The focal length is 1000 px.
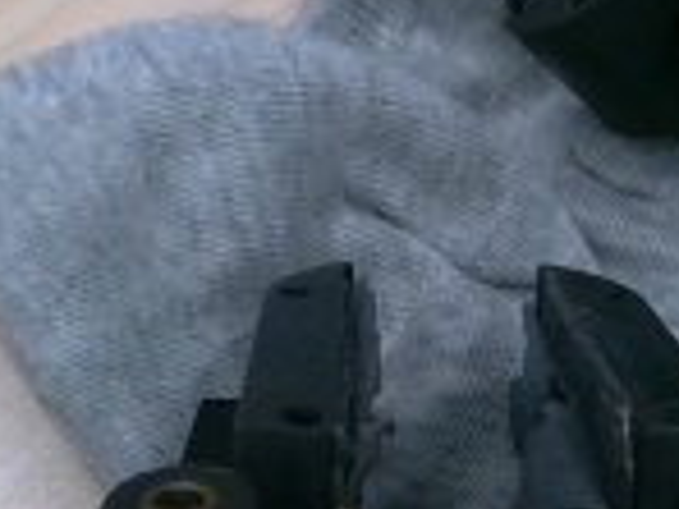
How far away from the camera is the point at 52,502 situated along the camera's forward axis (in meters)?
0.116

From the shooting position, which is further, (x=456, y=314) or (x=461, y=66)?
(x=461, y=66)

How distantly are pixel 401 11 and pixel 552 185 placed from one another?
3.2cm

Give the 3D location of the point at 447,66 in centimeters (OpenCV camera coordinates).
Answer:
(1.4, -2.5, 13.3)

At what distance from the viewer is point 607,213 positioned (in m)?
0.122

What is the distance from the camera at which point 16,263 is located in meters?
0.106

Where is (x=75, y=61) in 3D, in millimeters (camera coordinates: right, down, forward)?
(-29, -21, 113)

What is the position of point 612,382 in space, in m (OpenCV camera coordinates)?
(0.021, 0.010, 0.075)

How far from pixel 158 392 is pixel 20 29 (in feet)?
0.259

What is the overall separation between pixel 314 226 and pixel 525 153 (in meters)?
0.031

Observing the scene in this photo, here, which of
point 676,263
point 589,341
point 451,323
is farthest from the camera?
point 676,263

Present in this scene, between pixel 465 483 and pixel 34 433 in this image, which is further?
pixel 34 433

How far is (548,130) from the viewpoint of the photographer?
0.133m

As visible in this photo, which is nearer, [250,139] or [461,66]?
[250,139]

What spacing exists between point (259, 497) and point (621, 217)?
0.071m

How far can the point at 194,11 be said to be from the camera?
0.507 ft

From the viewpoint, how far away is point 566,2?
0.375 ft

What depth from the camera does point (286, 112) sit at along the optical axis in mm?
115

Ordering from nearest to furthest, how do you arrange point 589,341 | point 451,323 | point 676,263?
point 589,341 → point 451,323 → point 676,263

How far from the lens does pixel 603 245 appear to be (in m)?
0.121

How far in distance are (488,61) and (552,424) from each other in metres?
0.065

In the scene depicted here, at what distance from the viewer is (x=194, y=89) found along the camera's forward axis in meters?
0.113
